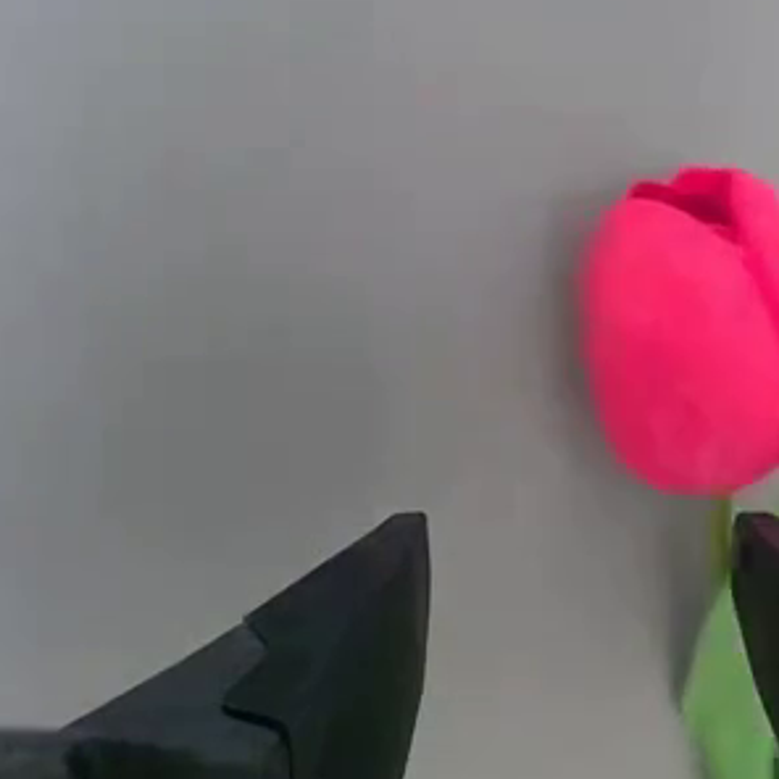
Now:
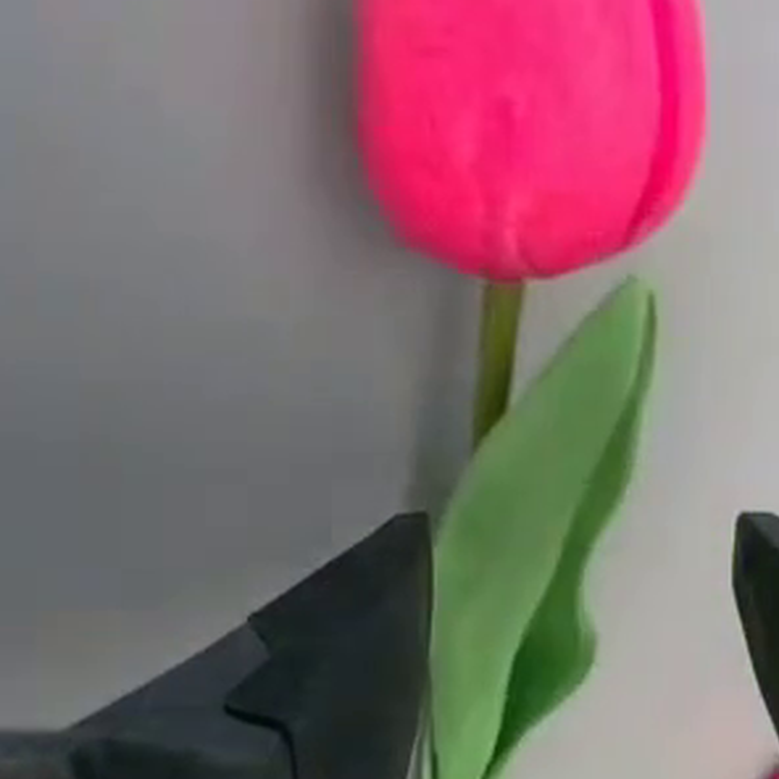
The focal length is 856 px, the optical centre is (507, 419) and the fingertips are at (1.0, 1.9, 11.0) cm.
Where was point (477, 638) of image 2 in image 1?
[738, 749]
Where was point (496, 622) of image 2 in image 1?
[749, 736]
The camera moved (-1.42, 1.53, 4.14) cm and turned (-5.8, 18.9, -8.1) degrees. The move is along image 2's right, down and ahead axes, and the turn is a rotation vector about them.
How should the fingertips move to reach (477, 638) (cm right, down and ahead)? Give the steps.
Same point in image 1: (738, 749)
Lens distortion: small
With the camera's turn undone = (738, 749) rotated by (5.8, -18.9, 8.1) degrees = (408, 654)
Disparity in x = 408 - 477 = -69 px
Pixels from centre = 408 - 507 = -99 px
Depth = (focal length · move right - pixels from centre · move ahead) / disparity = (856 · (-1.42) - (-99) · 4.14) / (-69) = (-1215.52 - (-409.86)) / (-69) = -805.66 / (-69) = 11.7 cm
Right of the camera = (x - centre x) · depth / focal length = (477 - 507) · 11.7 / 856 = -0.4 cm
Down from the camera = (y - centre y) · depth / focal length = (638 - 419) · 11.7 / 856 = 3.0 cm
From the fingertips = (right, down, depth) - fingertips = (-0.4, 3.0, 11.7) - (1.0, 1.9, 11.0) = (-1.4, 1.1, 0.7) cm
Would the fingertips close on that exact spot? maybe
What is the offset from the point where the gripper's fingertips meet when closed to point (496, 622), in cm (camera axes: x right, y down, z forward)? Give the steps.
Same point in image 1: (749, 736)
Lens distortion: small
With the camera's turn undone = (749, 736) rotated by (5.8, -18.9, 8.1) degrees = (420, 642)
Disparity in x = 420 - 496 = -76 px
Pixels from centre = 420 - 507 = -87 px
Depth = (focal length · move right - pixels from centre · move ahead) / disparity = (856 · (-1.42) - (-87) · 4.14) / (-76) = (-1215.52 - (-360.18)) / (-76) = -855.34 / (-76) = 11.3 cm
Right of the camera = (x - centre x) · depth / focal length = (496 - 507) · 11.3 / 856 = -0.1 cm
Down from the camera = (y - centre y) · depth / focal length = (622 - 419) · 11.3 / 856 = 2.7 cm
From the fingertips = (right, down, depth) - fingertips = (-0.1, 2.7, 11.3) - (1.0, 1.9, 11.0) = (-1.1, 0.8, 0.3) cm
Would the fingertips close on that exact spot? yes
